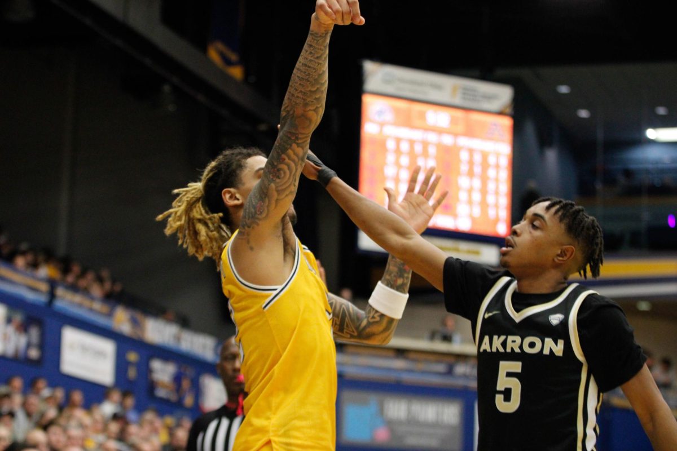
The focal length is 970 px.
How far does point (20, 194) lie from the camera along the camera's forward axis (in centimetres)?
1756

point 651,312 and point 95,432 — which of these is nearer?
point 95,432

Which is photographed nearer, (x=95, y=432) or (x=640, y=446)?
(x=95, y=432)

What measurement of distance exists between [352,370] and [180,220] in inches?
416

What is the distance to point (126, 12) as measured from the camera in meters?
13.2

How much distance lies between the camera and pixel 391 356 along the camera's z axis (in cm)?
1446

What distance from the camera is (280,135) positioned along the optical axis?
127 inches

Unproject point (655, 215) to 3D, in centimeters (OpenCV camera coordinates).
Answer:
(625, -21, 1909)

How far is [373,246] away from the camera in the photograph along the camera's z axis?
44.2ft

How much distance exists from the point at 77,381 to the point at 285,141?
29.0 ft

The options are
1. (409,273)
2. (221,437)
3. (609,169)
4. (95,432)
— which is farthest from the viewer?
(609,169)

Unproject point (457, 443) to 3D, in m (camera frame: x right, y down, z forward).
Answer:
(1.70, 3.10, 13.78)

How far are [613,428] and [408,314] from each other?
895cm

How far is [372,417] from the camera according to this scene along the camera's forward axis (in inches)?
536

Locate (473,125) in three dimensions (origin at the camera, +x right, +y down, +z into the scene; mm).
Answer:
(2006, -1484, 14430)

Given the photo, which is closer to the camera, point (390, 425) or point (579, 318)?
point (579, 318)

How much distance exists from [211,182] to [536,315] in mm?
1288

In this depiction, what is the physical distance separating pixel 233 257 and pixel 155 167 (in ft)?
53.9

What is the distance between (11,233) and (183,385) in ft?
17.4

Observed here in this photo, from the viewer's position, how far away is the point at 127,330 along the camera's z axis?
12797 mm

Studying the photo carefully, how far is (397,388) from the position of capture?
13930 mm

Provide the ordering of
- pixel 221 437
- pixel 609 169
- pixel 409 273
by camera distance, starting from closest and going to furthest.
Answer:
pixel 409 273 → pixel 221 437 → pixel 609 169

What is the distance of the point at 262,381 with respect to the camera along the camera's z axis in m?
3.24
